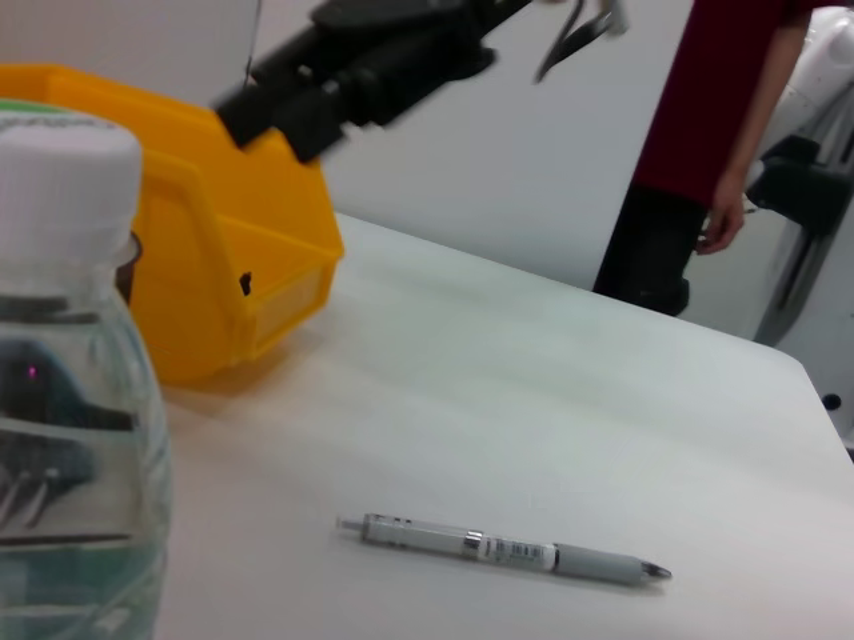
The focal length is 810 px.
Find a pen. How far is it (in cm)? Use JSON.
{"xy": [501, 547], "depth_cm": 34.7}
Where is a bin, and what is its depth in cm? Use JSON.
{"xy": [228, 267], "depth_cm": 37.9}
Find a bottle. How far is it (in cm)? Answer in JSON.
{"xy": [67, 402], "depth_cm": 13.4}
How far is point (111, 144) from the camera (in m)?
0.124
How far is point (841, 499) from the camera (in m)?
0.494
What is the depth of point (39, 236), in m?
0.119
